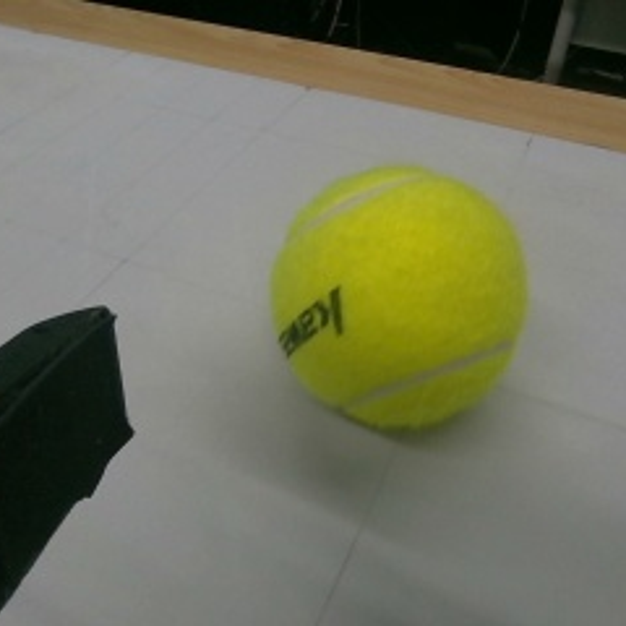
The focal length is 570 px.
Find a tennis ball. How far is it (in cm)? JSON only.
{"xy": [397, 280], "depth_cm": 11.9}
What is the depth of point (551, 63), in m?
1.156
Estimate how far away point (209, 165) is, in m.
0.253
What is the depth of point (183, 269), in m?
0.207
